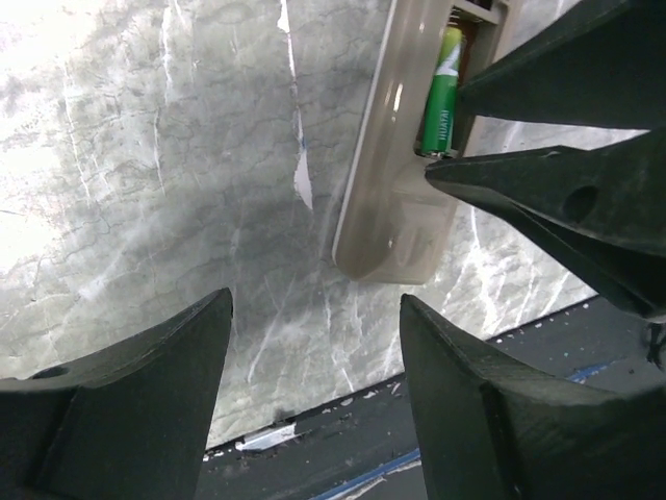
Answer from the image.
[INFO] pixel (x=423, y=196) camera depth: 156 millimeters
[INFO] depth reading for pixel (x=441, y=157): 153 millimeters
[INFO] pixel (x=455, y=170) or pixel (x=131, y=283) farther away: Pixel (x=131, y=283)
[INFO] pixel (x=98, y=102) distance from viewpoint: 124 millimeters
[INFO] distance from camera to pixel (x=609, y=99): 112 millimeters
[INFO] distance between pixel (x=455, y=170) and pixel (x=255, y=443): 158 millimeters
